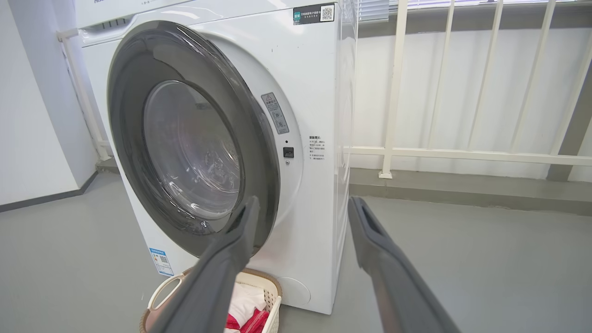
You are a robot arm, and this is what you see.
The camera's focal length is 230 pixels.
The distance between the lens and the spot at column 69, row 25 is 152.3 centimetres.
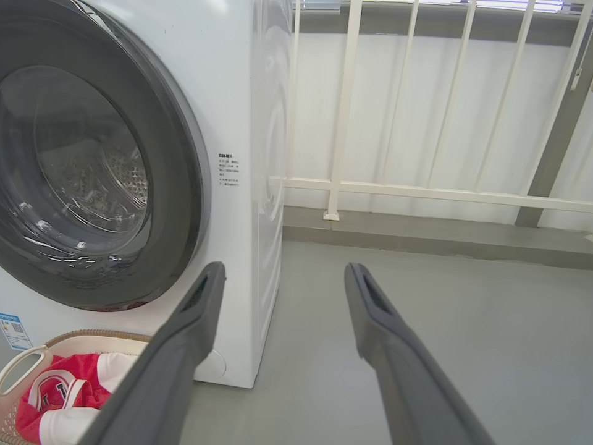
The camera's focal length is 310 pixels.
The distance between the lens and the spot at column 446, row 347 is 81.8 centimetres.
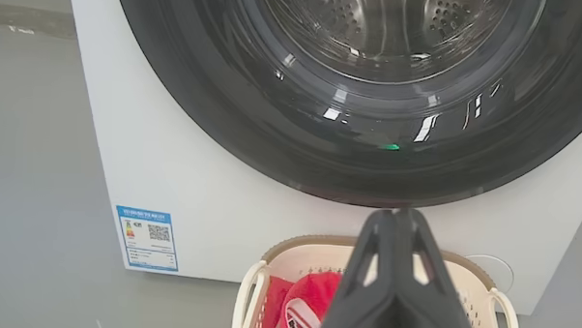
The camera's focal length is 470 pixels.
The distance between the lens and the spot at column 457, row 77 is 49.8 centimetres.
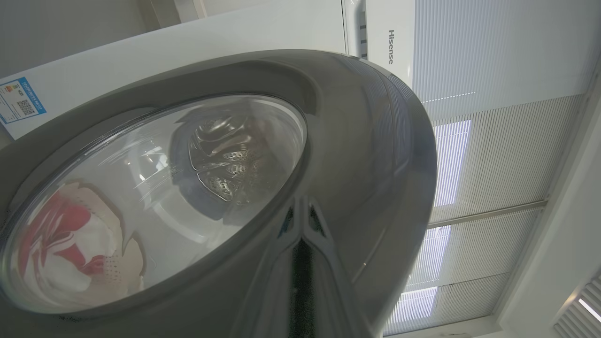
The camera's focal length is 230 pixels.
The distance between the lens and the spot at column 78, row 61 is 34.3 centimetres.
